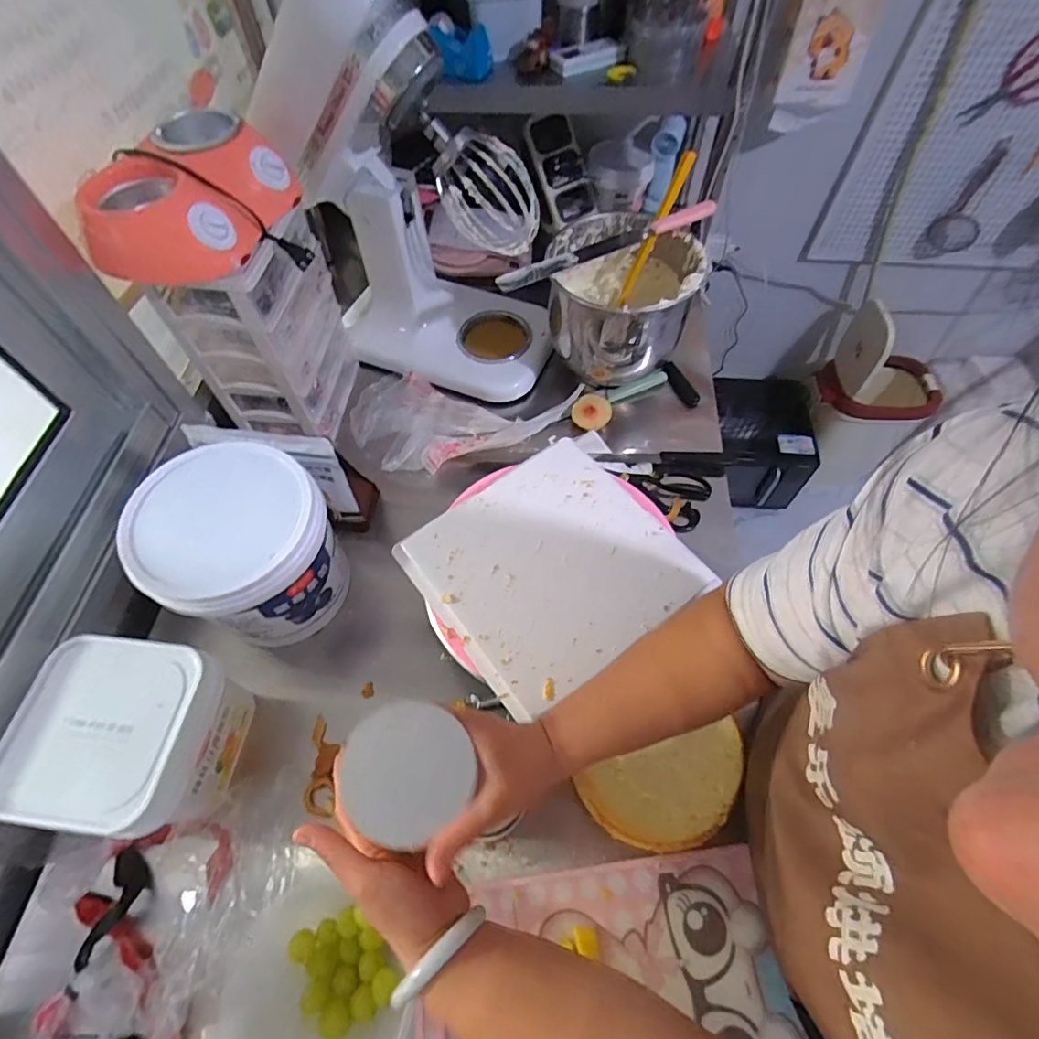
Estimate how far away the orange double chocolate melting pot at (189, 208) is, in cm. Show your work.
Endpoints: (75, 197), (301, 197)
Actual span: about 25.6 cm
Apparent span = 301 - 75 = 226 px
Focal length: about 530 px
Depth = focal length * actual span / apparent span = 530 * 25.6 / 226 = 60.0 cm
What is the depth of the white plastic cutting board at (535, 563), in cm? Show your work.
Endpoints: (473, 664), (665, 523)
Actual span: about 26.5 cm
Apparent span = sqrt((665 - 473)^2 + (664 - 523)^2) = 238 px
Depth = focal length * actual span / apparent span = 530 * 26.5 / 238 = 59.0 cm
